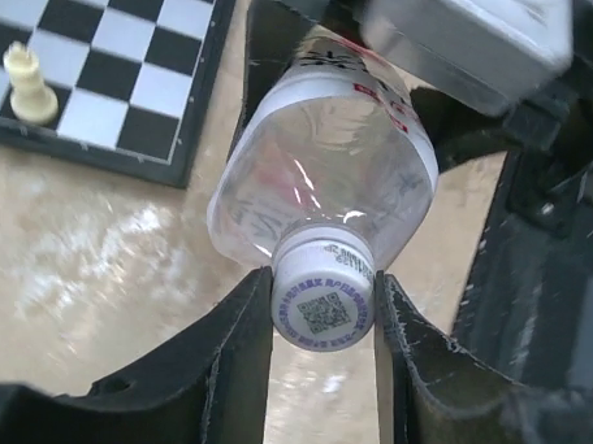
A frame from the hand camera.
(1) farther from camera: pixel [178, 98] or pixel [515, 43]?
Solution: Pixel [178, 98]
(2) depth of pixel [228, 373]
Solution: Approx. 0.081 m
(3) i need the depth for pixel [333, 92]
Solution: Approx. 0.170 m
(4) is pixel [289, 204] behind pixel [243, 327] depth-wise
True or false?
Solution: True
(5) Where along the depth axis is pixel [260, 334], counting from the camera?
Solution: Approx. 0.106 m
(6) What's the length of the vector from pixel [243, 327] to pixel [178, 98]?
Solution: Approx. 0.299 m
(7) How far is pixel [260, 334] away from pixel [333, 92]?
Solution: Approx. 0.094 m
